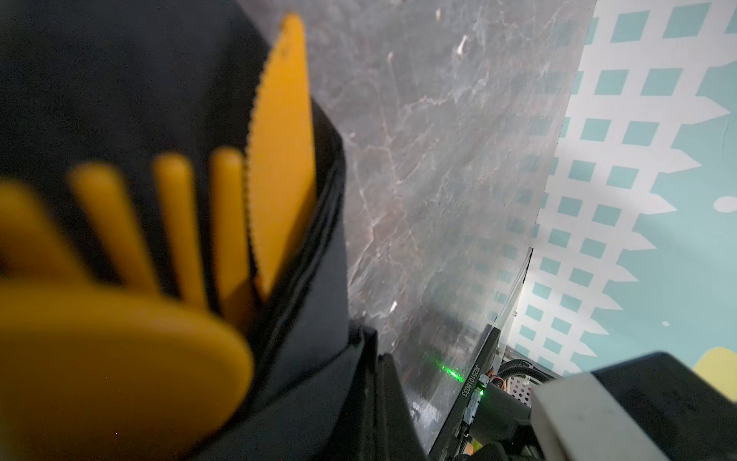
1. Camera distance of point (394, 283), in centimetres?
10.1 cm.
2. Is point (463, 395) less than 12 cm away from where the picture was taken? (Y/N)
N.
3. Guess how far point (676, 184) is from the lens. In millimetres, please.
356 mm.
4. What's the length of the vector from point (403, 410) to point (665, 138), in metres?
0.502 m.
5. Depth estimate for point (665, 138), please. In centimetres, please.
34.8 cm.
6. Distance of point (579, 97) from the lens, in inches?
15.4 in.
